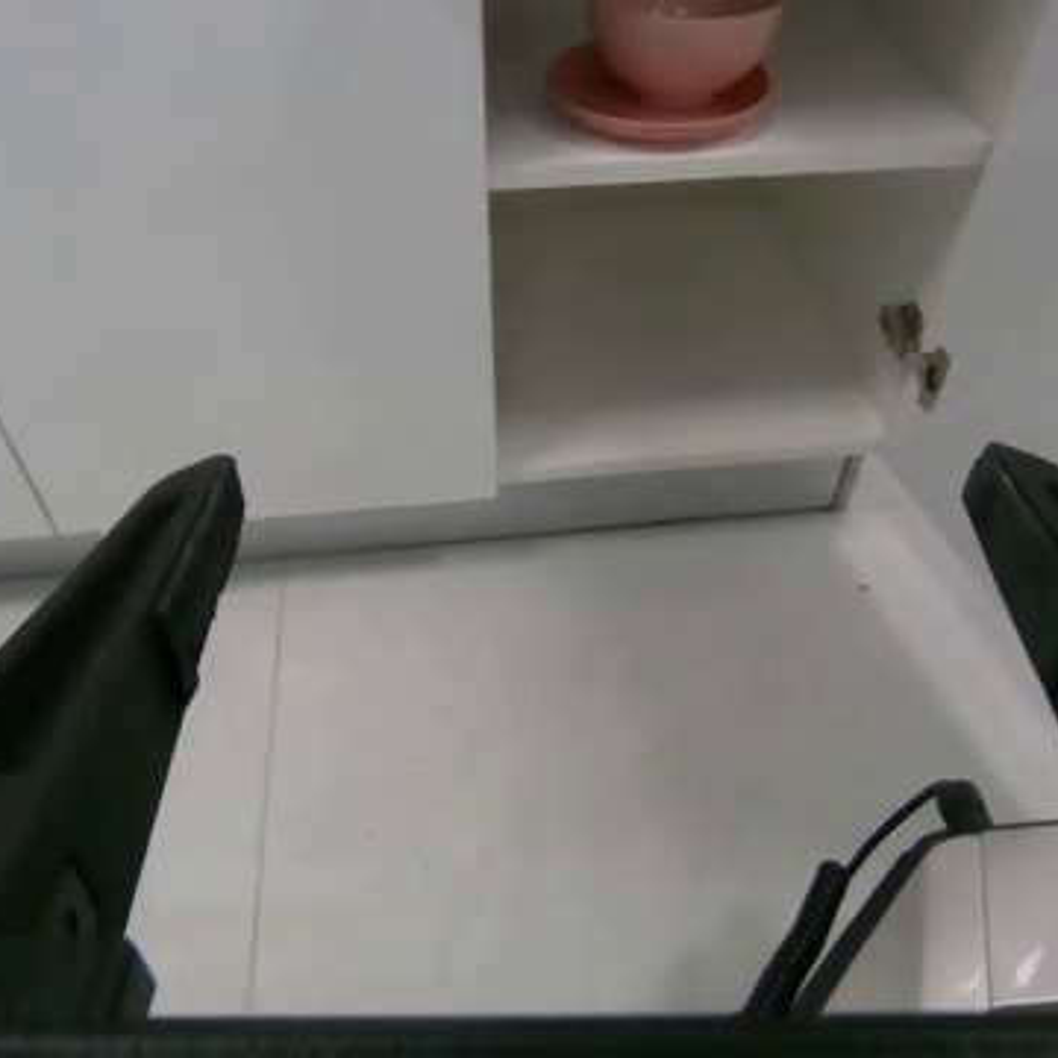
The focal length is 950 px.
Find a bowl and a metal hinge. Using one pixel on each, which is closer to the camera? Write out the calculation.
Bowl: pixel (680, 45), depth: about 65.1 cm
Metal hinge: pixel (903, 318), depth: about 81.7 cm
Compare the depths: 65.1 < 81.7
Answer: bowl
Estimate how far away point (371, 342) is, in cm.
71.0
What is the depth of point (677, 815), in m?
0.763
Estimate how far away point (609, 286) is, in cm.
100.0
